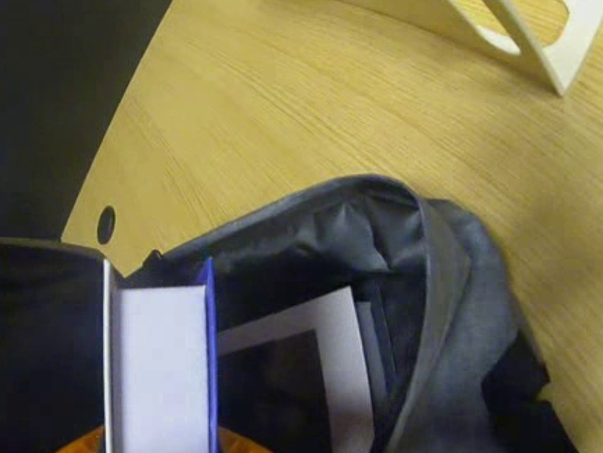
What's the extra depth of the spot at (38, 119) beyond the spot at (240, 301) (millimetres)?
218 mm.
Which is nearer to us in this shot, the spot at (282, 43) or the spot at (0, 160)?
The spot at (282, 43).
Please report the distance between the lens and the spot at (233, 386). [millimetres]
282 mm.
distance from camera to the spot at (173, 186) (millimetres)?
473 mm.
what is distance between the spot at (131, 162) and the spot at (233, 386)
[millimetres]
392 mm.
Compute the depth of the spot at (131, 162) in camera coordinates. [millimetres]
554 mm.
